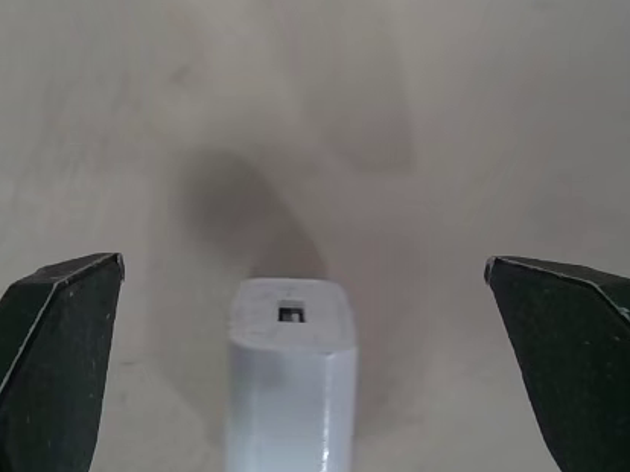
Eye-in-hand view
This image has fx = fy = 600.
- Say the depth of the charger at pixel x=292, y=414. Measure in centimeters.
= 9.9
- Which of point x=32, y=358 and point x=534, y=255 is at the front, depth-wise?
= point x=32, y=358
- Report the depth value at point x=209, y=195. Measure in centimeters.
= 12.5
